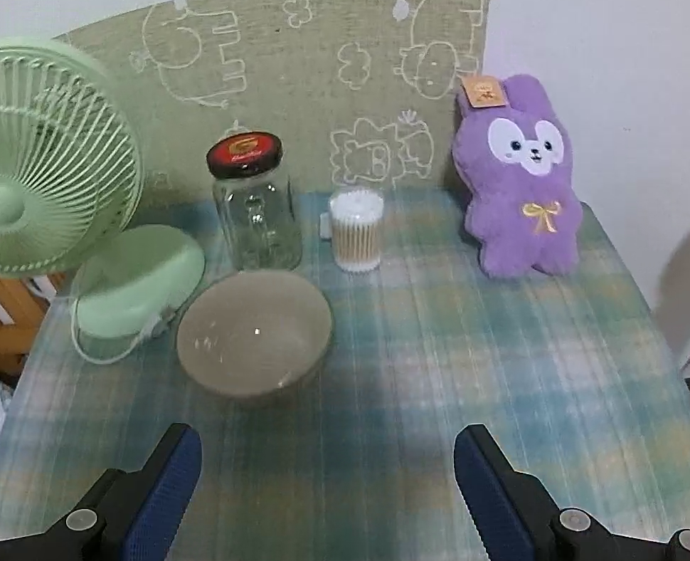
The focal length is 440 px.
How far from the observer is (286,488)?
0.30 meters

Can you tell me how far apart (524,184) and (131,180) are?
35.4 cm

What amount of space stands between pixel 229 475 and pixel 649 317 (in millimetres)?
450

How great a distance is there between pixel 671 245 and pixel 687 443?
0.47m

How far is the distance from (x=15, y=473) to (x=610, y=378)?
57.1cm

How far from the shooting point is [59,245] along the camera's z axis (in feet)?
0.95

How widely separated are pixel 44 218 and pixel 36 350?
0.740ft

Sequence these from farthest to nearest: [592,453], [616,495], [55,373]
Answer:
[55,373], [592,453], [616,495]

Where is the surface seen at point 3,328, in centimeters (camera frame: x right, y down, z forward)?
(-66.7, 7.9, 66.5)

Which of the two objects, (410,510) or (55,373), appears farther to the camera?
(55,373)

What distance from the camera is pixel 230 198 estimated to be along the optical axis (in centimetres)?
38.4

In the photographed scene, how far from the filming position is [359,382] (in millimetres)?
366

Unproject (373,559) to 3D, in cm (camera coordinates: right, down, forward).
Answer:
(2.2, 19.2, 26.0)

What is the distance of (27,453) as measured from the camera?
0.31 metres

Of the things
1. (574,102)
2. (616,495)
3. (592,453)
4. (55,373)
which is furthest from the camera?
(574,102)

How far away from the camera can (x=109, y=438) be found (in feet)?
1.08

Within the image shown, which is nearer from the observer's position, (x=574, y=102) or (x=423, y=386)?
(x=423, y=386)

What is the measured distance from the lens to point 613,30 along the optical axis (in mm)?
381

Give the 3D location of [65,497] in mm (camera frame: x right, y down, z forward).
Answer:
(-241, 182, 287)

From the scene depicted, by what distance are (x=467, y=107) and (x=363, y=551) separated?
0.42 m

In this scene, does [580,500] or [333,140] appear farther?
[333,140]

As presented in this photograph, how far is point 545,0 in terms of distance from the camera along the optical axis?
0.37 meters

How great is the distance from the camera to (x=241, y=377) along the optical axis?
1.116ft
